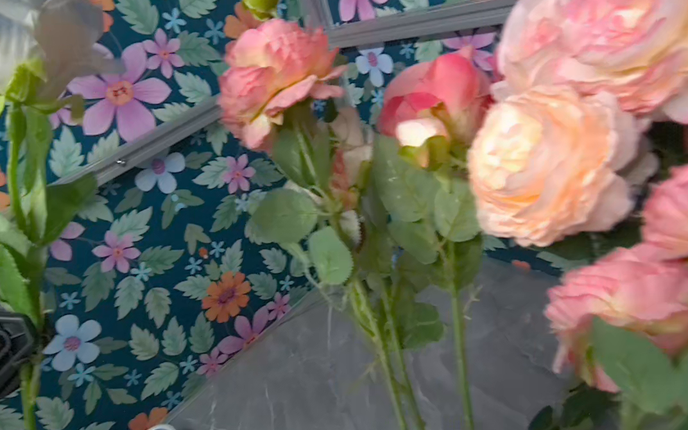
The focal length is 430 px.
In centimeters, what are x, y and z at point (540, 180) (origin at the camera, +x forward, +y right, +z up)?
(20.4, 8.5, 1.3)

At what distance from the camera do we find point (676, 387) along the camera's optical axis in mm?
156

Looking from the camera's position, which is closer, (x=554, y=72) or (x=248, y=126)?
(x=554, y=72)

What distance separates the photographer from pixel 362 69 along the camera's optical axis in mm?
819

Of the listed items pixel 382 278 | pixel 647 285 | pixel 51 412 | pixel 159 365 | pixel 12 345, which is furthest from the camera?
pixel 159 365

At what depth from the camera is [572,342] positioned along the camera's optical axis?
19.1 cm

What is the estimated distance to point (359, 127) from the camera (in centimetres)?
30.0

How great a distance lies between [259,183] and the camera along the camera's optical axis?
83.9 cm

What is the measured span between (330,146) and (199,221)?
22.01 inches

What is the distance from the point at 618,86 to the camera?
0.202 m

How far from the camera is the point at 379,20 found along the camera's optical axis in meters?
0.736

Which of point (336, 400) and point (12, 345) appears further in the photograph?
point (336, 400)

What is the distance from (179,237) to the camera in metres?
0.743

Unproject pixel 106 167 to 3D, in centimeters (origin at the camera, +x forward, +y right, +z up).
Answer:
(60.6, -35.0, 6.6)

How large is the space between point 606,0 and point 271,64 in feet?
0.502

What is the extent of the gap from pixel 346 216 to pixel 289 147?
5.1 cm

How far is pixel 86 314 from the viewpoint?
65.2 centimetres

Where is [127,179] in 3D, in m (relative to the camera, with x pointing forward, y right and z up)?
(0.666, -0.350, 0.053)

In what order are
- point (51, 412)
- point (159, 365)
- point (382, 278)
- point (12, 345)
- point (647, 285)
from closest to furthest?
point (647, 285), point (12, 345), point (382, 278), point (51, 412), point (159, 365)

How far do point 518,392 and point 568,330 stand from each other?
1.459 ft

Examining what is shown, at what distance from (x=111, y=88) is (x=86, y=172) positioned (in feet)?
0.408

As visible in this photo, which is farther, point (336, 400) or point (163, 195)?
point (163, 195)

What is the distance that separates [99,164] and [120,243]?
0.139 metres
